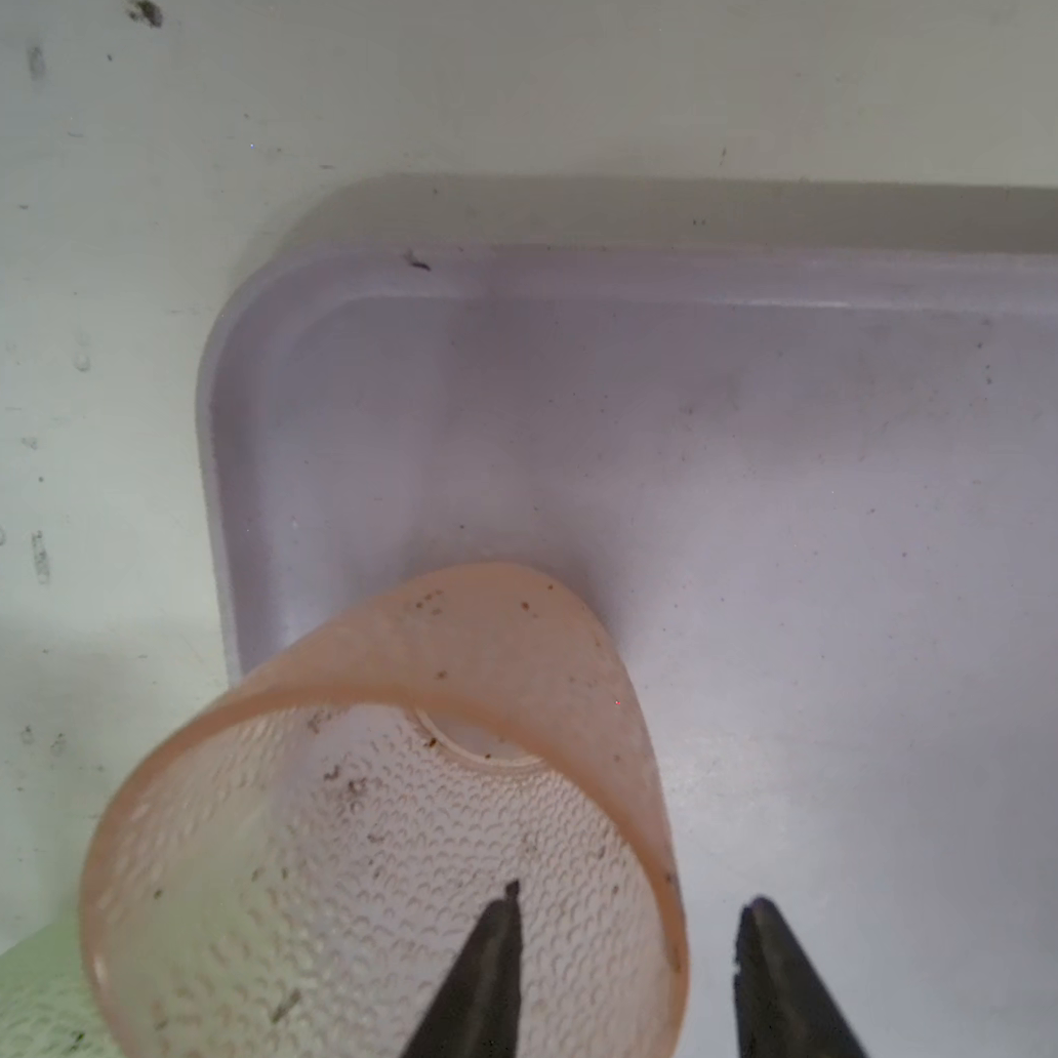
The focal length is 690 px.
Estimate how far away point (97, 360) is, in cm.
14.4
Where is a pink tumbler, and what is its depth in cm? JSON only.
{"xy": [391, 845], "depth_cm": 13.7}
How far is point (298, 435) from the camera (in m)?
0.143
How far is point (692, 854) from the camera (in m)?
0.169
